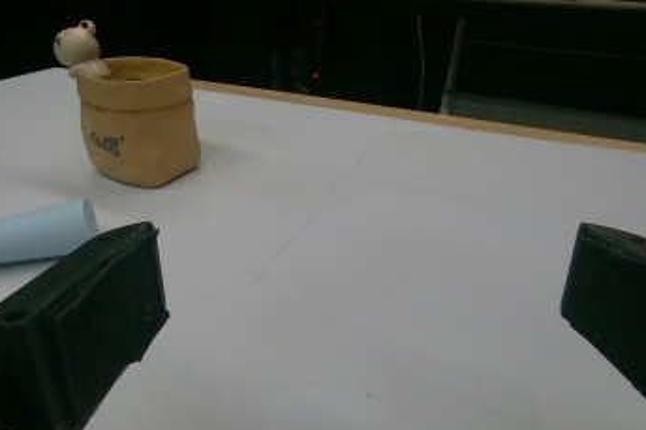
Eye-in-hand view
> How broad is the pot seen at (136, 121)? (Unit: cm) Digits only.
8
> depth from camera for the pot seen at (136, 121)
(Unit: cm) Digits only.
27
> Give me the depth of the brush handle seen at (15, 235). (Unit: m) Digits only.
0.21
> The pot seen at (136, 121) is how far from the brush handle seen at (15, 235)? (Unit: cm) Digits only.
10
